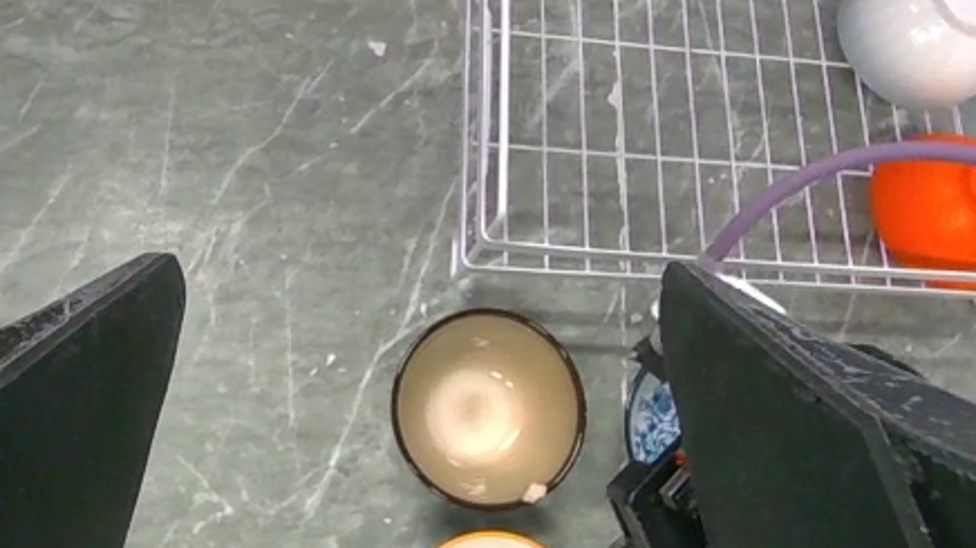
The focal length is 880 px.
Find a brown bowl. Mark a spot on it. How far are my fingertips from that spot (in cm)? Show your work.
Where the fingertips would meet: at (432, 280), depth ~ 14.9 cm
Brown bowl: at (489, 399), depth ~ 54.5 cm
Ahead = object depth - fingertip depth = 54.5 - 14.9 = 39.6 cm
Right of the fingertips ~ 3.9 cm
Down from the fingertips ~ 12.4 cm
Total distance = sqrt(ahead**2 + right**2 + down**2) = sqrt(39.6**2 + 3.9**2 + 12.4**2) = 41.7 cm
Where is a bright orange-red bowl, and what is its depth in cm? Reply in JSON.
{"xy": [952, 218], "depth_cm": 55.2}
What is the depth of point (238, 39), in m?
0.615
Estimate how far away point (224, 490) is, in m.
0.512
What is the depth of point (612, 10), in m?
0.673
